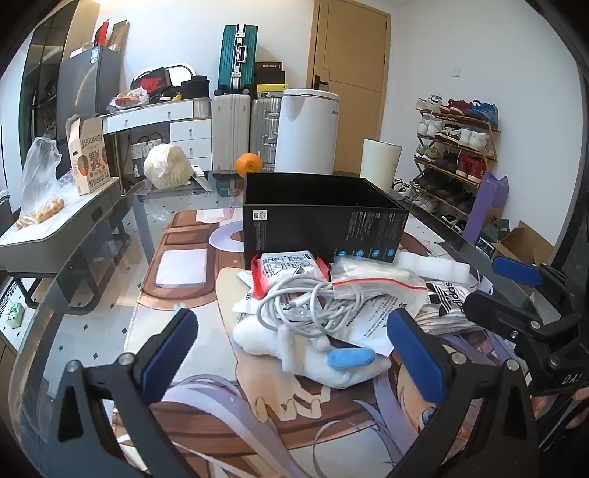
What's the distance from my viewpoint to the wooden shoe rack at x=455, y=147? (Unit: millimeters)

Approximately 1174 millimeters

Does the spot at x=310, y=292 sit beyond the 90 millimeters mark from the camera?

Yes

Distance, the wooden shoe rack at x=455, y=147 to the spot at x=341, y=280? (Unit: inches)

Approximately 65.2 inches

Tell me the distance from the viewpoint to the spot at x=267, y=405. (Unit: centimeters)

Approximately 11.7 centimeters

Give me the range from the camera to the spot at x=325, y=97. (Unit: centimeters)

Approximately 40.0 centimeters

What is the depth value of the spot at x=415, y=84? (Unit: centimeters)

Approximately 155.5 centimeters

